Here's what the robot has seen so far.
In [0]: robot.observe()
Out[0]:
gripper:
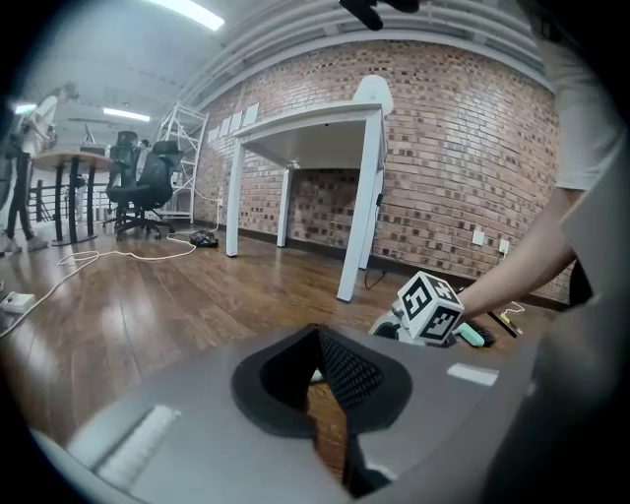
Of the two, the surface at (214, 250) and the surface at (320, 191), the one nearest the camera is the surface at (214, 250).
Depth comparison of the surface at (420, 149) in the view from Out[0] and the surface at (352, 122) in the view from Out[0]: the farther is the surface at (420, 149) in the view from Out[0].
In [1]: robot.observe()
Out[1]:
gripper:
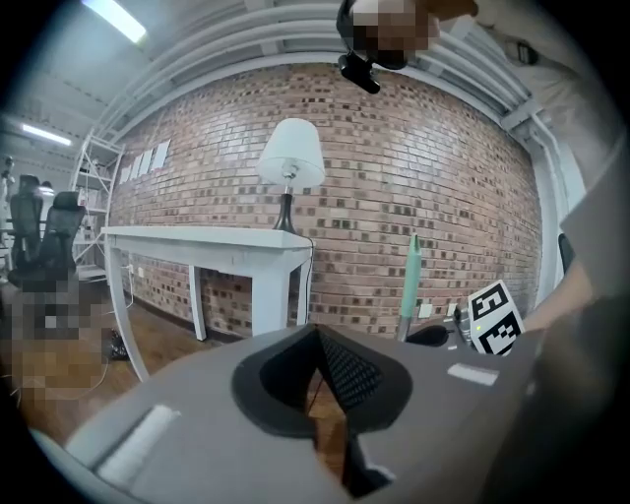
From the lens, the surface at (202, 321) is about 32.8 inches away.
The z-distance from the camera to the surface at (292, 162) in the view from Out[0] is 41.7 inches.
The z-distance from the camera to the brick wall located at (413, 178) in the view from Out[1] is 30.2 inches.
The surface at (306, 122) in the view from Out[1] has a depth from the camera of 14.2 inches.
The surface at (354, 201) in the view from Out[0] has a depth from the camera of 40.8 inches.
